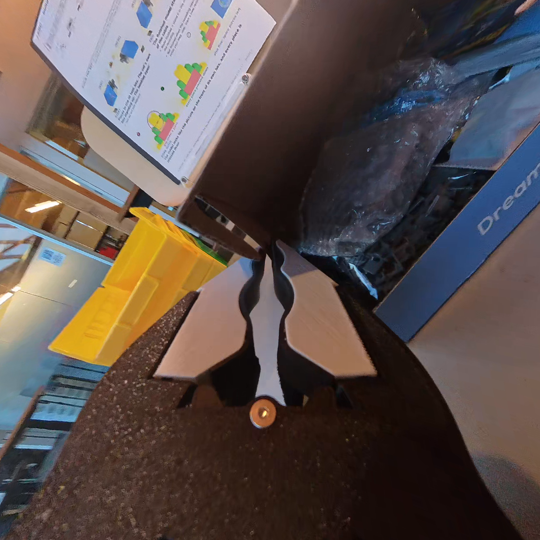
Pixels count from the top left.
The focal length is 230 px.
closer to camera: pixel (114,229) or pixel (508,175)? pixel (508,175)
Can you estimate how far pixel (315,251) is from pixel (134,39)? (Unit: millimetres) 472 millimetres
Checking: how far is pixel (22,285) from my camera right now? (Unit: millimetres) 3370 millimetres
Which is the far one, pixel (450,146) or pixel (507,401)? pixel (450,146)
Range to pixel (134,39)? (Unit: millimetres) 367 millimetres
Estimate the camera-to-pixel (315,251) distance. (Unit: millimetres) 202 millimetres
